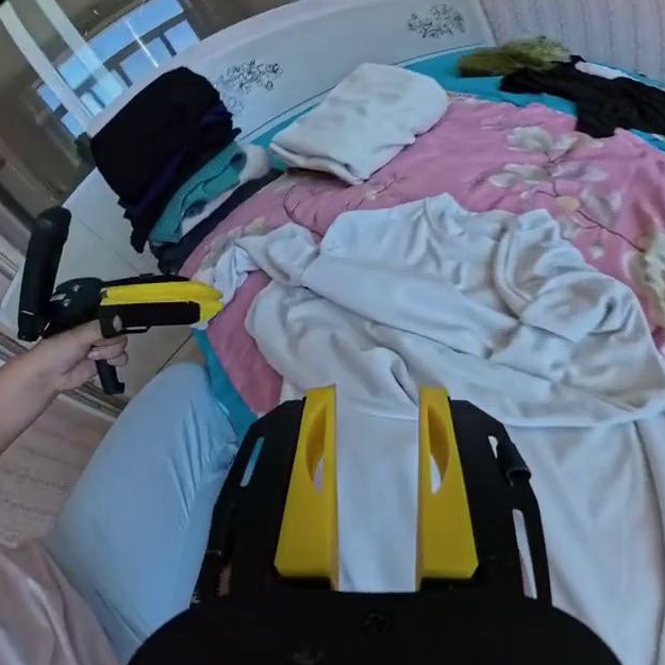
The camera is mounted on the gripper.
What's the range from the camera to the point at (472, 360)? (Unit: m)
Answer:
0.263 m.
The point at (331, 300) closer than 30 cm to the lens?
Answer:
No.
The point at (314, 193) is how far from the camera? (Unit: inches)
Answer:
24.0 in.
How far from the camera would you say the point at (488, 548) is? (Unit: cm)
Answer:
4.9 cm.
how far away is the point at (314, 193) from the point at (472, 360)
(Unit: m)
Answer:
0.500 m.
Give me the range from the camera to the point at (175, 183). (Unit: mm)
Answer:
696 mm.
